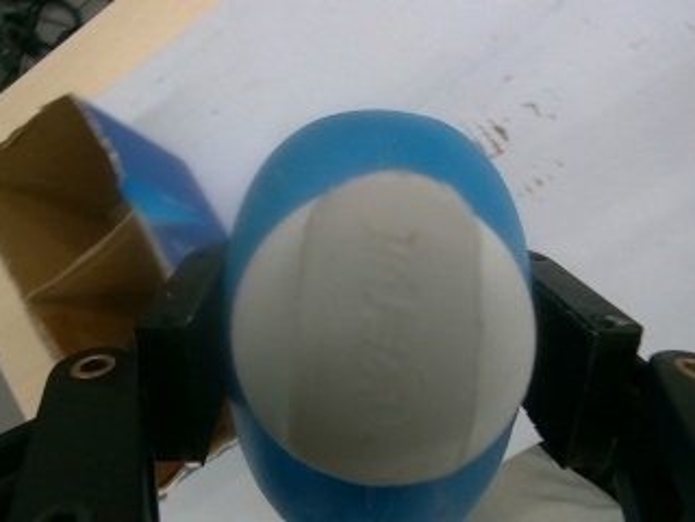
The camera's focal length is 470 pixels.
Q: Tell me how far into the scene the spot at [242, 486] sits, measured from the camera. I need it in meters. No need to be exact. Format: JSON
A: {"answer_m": 0.43}
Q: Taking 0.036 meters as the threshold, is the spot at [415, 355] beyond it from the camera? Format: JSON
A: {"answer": true}
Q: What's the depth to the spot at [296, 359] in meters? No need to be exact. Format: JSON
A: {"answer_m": 0.07}
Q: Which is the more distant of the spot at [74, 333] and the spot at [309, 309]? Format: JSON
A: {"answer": "spot at [74, 333]"}
